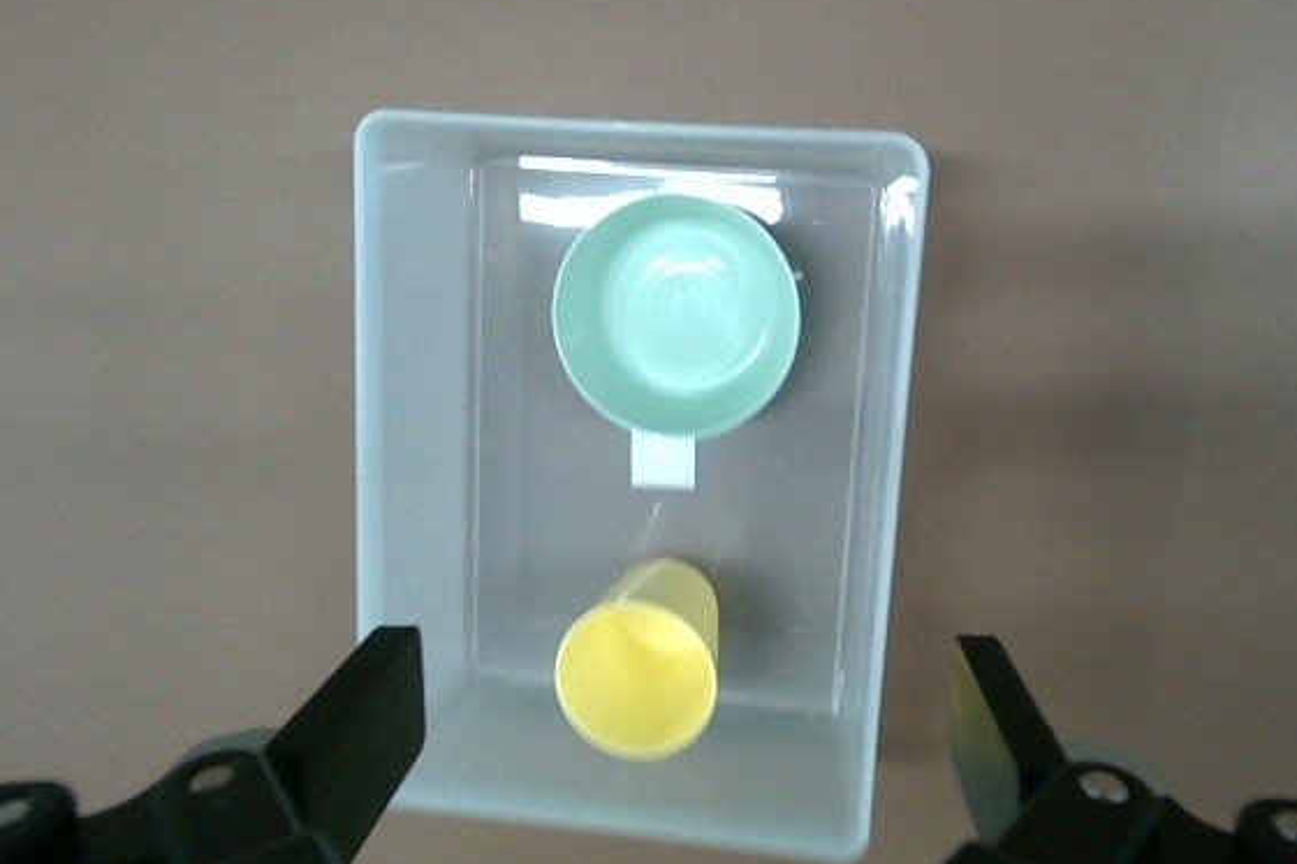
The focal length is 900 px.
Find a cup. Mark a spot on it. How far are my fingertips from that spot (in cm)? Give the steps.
Where the fingertips would meet: at (689, 685), depth ~ 16.4 cm
Cup: at (638, 661), depth ~ 46.4 cm
Forward = object depth - fingertip depth = 46.4 - 16.4 = 30.0 cm
Right of the fingertips ~ -4.6 cm
Down from the fingertips ~ 10.1 cm
Total distance = sqrt(forward**2 + right**2 + down**2) = sqrt(30.0**2 + (-4.6)**2 + 10.1**2) = 32.0 cm
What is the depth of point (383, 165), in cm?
39.6
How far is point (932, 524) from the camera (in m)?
0.48
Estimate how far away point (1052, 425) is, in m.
0.47
